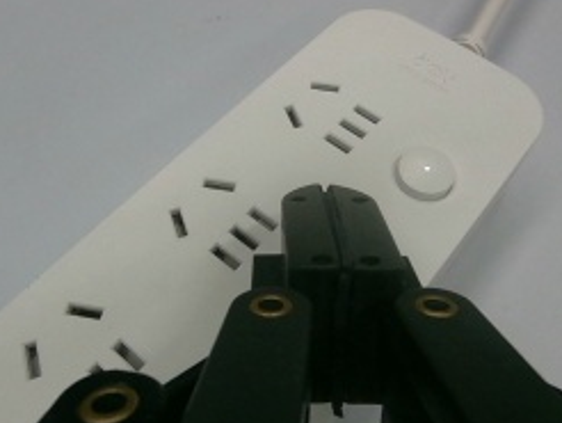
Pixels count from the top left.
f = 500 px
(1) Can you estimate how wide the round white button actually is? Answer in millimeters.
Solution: 14 millimeters.
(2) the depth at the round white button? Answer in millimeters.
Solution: 125 millimeters.
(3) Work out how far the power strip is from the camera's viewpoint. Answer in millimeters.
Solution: 134 millimeters.
